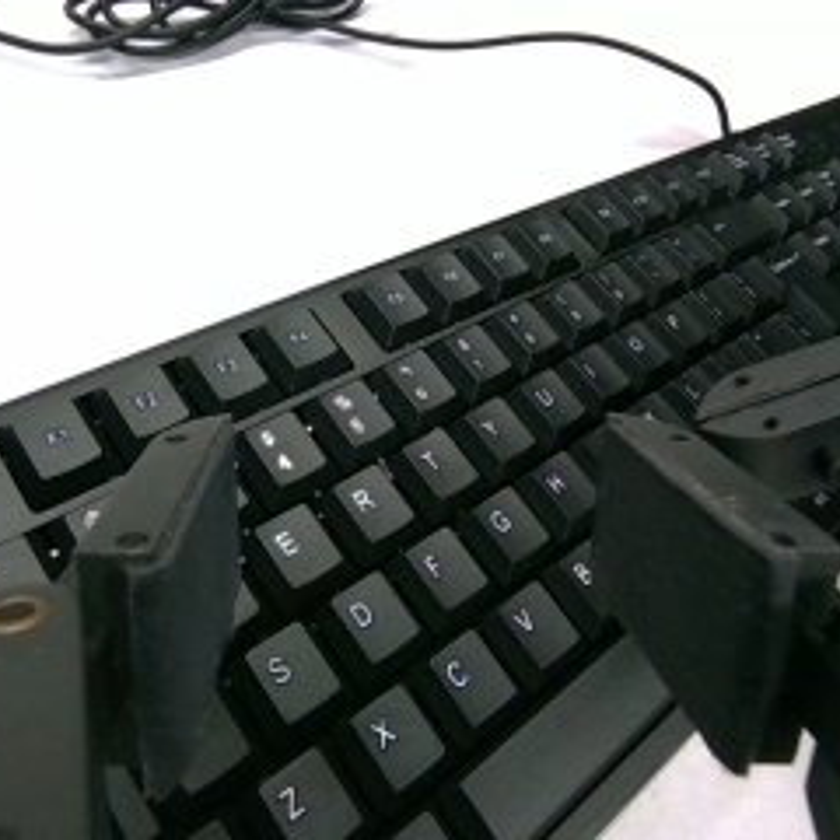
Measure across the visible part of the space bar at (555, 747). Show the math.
True span ≈ 1.6 cm
Endpoints: (532, 722), (591, 786)
Span in pixels = √((591 − 532)² + (786 − 722)²) = 87 px
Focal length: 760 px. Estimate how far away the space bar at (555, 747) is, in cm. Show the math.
Depth = focal length × true span ÷ span in pixels = 760 × 1.6 ÷ 87 = 14.0 cm
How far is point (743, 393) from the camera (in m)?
0.151
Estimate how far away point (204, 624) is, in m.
0.085
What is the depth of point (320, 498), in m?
0.155
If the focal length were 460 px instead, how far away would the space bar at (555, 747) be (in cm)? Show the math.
Depth = focal length × true span ÷ span in pixels = 460 × 1.6 ÷ 87 = 8.5 cm
